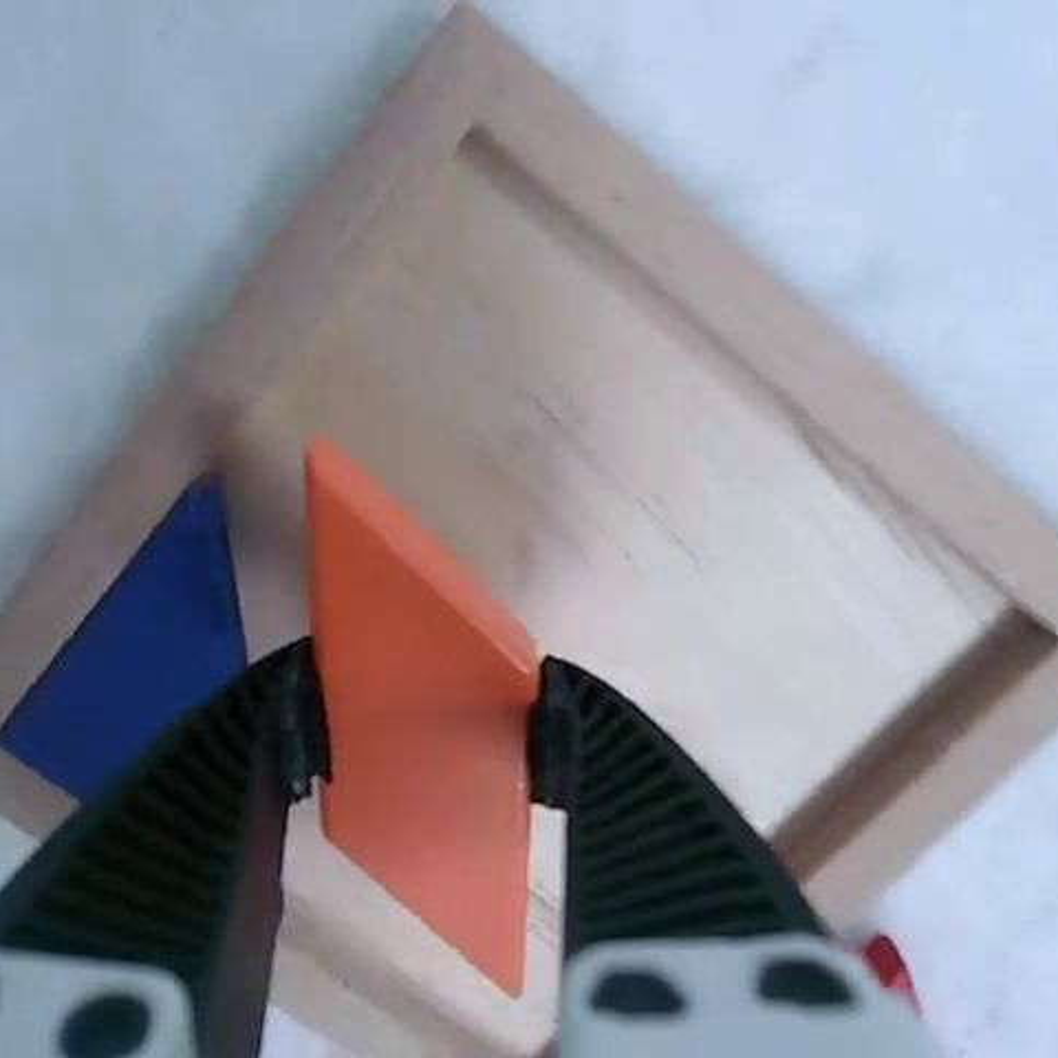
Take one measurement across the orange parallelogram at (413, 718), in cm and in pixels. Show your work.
Real size ≈ 2.5 cm
Endpoints: (326, 723), (533, 712)
Size in pixels = √((533 - 326)² + (723 - 712)²) = 207 px
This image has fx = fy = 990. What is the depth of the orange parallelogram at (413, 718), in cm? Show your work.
Depth = focal length × real size / size in pixels = 990 × 2.5 / 207 = 12.0 cm
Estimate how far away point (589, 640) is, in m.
0.139
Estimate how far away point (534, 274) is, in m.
0.126
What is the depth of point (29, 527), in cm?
13.7
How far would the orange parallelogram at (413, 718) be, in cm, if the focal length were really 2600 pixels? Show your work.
Depth = focal length × real size / size in pixels = 2600 × 2.5 / 207 = 31.4 cm
